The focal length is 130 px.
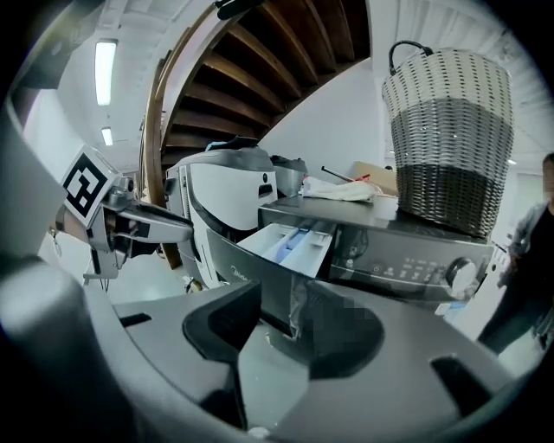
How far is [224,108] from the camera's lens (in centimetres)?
100.0

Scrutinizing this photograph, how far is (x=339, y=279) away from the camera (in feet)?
0.789

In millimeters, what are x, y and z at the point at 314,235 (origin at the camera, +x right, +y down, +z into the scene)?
(76, 42, 285)

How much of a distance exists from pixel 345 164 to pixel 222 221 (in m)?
1.541

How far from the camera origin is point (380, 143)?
1202mm

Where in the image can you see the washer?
(408, 255)

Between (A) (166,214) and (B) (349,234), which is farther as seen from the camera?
(B) (349,234)

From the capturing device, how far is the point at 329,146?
1450 mm

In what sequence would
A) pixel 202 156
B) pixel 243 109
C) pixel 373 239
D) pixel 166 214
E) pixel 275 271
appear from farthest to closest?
pixel 243 109
pixel 202 156
pixel 373 239
pixel 166 214
pixel 275 271

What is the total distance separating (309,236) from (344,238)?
80 mm

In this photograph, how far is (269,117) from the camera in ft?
5.057

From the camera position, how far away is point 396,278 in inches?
7.15

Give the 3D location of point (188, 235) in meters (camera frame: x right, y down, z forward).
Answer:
(-0.137, 0.028, 0.168)

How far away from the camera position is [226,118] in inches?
47.53

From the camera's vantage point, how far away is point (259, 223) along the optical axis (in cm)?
34.8

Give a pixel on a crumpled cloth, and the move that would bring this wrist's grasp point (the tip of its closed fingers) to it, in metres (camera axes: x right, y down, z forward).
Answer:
[346, 189], offset (0.247, -0.153, 0.334)

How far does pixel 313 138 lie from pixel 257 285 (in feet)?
5.897

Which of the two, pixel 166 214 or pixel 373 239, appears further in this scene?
pixel 373 239

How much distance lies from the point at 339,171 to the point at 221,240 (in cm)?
168.0
